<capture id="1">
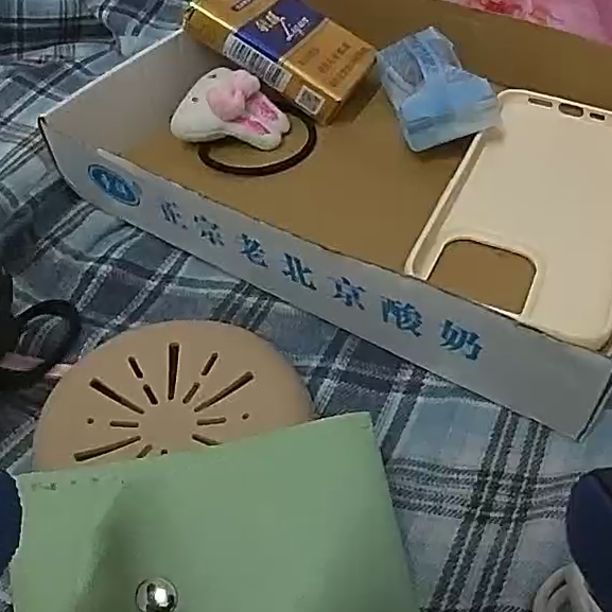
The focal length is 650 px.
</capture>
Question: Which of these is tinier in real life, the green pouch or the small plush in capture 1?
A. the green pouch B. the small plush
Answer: B. the small plush

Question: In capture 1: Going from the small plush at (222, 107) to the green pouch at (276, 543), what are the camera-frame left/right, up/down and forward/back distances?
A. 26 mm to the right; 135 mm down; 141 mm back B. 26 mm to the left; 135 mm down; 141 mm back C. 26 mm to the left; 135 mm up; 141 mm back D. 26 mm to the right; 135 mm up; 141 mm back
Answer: A. 26 mm to the right; 135 mm down; 141 mm back

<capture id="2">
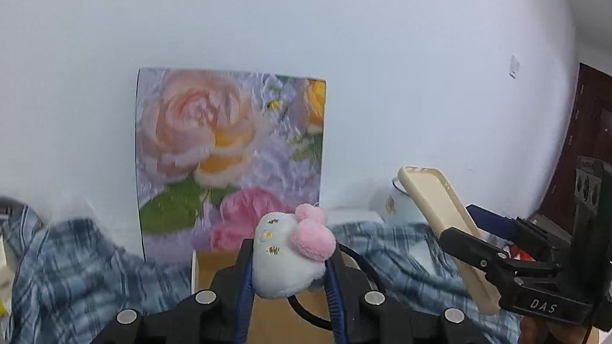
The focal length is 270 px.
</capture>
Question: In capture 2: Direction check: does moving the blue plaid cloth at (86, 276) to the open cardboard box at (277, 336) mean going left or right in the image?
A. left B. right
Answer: B. right

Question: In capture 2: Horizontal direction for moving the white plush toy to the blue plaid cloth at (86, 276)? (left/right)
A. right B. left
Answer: B. left

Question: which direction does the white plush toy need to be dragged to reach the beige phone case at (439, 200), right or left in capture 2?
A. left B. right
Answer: B. right

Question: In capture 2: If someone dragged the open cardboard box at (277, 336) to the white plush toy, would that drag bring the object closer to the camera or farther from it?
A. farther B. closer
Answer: B. closer

